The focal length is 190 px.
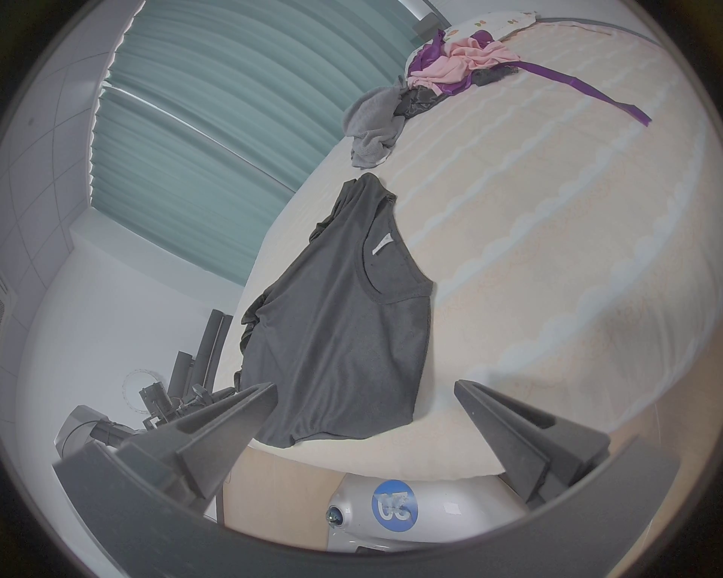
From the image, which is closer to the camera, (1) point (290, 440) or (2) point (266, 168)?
(1) point (290, 440)

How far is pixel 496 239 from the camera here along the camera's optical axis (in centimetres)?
13.5

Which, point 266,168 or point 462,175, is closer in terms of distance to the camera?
point 462,175

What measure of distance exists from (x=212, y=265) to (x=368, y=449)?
2821 millimetres

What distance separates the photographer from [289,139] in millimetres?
1244

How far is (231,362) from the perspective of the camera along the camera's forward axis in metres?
0.625

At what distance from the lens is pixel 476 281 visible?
0.447 feet

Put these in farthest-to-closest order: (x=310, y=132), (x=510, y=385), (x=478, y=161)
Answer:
(x=310, y=132), (x=478, y=161), (x=510, y=385)

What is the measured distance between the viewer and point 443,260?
0.167m

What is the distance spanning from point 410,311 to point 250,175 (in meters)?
1.896

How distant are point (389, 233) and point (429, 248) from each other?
7.0 centimetres

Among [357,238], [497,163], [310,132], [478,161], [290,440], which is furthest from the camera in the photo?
[310,132]

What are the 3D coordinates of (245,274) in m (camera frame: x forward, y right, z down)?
(2.358, -1.532, -0.200)

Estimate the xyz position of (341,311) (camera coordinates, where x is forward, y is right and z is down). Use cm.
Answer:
(24.0, -2.4, 2.6)

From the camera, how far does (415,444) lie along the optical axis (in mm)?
119

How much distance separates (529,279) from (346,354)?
177 mm

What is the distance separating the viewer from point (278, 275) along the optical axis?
56.4 centimetres

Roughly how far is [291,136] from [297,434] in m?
1.770

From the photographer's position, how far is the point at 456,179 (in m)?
0.194

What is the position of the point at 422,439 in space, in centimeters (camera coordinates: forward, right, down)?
(11.7, 4.5, 10.9)

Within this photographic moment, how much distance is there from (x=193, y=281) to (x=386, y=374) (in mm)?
2840

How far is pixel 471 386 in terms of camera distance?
7.9 cm

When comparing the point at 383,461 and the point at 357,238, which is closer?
the point at 383,461
